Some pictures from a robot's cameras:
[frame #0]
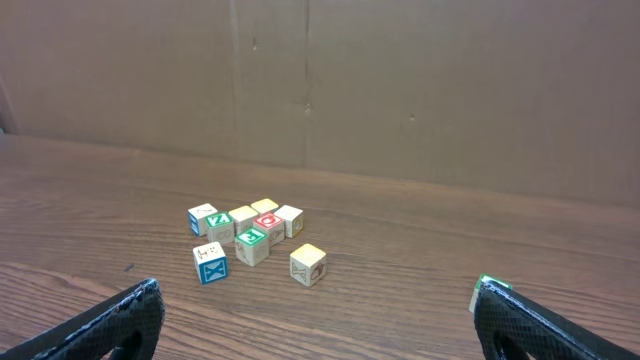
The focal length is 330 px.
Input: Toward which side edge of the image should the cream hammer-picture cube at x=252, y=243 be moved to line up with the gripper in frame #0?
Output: right
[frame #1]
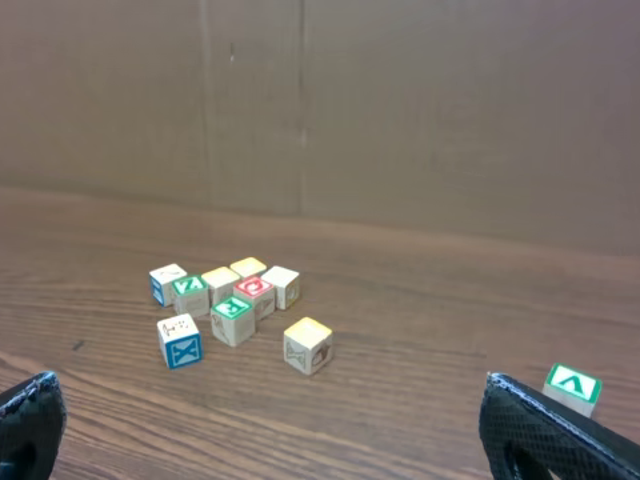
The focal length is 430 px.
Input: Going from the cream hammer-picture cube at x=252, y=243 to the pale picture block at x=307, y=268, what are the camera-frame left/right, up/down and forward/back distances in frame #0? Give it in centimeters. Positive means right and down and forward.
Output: [6, 2, -3]
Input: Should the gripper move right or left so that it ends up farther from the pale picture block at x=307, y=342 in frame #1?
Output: left
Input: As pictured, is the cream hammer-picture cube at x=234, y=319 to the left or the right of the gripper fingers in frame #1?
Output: left
